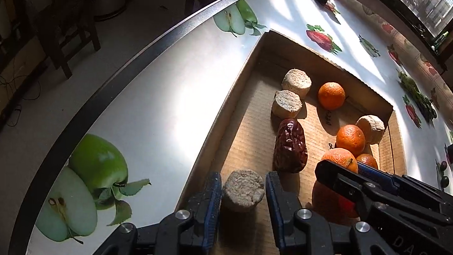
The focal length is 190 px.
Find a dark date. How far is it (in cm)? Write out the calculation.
Location: (291, 152)
Opposite edges: (288, 172), (296, 119)
Span in pixels = sqrt((296 - 288)**2 + (172 - 119)**2) = 54 px
Physical span ~ 4.2 cm
Distance from the camera = focal length * physical span / span in pixels = 190 * 4.2 / 54 = 14.8 cm
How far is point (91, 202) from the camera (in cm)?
9.3
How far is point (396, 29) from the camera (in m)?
0.834
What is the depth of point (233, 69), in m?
0.199
